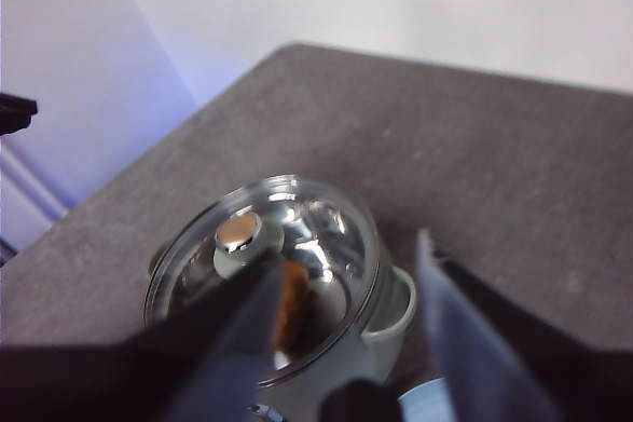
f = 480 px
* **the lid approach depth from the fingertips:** 37.8 cm
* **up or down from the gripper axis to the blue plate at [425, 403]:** Down
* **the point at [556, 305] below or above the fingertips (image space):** Below
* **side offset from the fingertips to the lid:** Left 3.8 cm
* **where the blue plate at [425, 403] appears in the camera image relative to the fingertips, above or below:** Below
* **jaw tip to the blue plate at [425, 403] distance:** 39.0 cm
